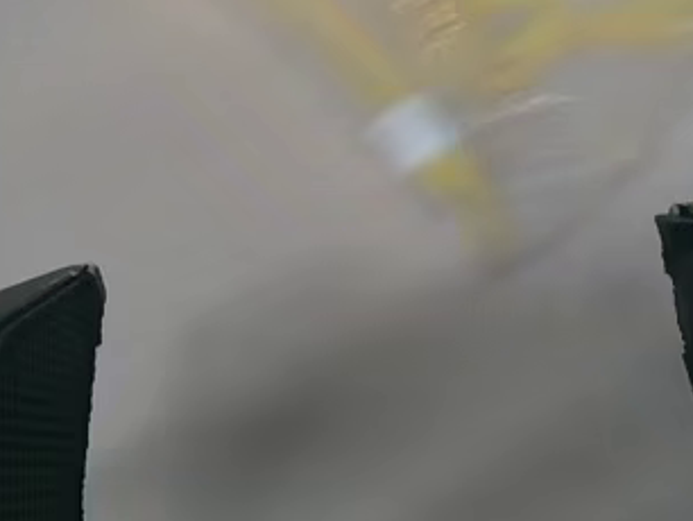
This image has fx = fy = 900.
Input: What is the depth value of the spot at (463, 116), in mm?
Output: roughly 174 millimetres
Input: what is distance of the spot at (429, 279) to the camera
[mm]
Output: roughly 156 millimetres
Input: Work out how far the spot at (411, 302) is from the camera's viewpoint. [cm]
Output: roughly 15.4 centimetres
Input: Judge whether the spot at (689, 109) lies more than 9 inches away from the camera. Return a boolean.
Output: false
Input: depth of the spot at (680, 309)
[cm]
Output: roughly 10.1 centimetres
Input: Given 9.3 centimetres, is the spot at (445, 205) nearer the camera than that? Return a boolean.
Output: false
